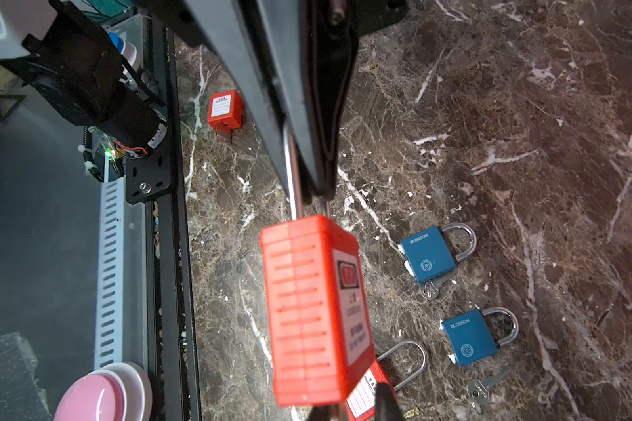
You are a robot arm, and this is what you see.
Of the thin metal key near column 478, row 387 and the thin metal shackle near column 449, row 226, the one sitting further away is the thin metal shackle.
The thin metal shackle near column 449, row 226 lies at a distance from the blue padlock near column 468, row 330 of about nine centimetres.
